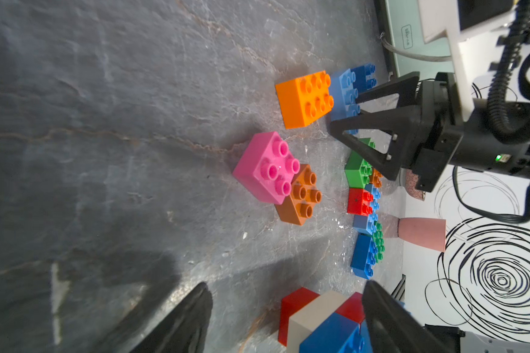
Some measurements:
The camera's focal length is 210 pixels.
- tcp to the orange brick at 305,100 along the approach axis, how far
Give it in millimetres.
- Roughly 94 millimetres.
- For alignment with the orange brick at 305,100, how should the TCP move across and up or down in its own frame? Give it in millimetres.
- It's 14 millimetres to the right and 64 millimetres up.
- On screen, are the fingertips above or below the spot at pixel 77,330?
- The fingertips appear above the spot at pixel 77,330 in the photo.
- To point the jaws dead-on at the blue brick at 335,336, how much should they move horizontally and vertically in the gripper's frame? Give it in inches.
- In the gripper's own frame, pointing the fingers straight at the blue brick at 335,336 calls for a shift of 1.2 inches to the right and 2.1 inches down.
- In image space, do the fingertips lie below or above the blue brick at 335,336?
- In the photo, the fingertips are above the blue brick at 335,336.
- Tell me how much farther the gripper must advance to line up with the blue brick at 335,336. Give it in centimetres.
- About 0.7 centimetres along the axis.
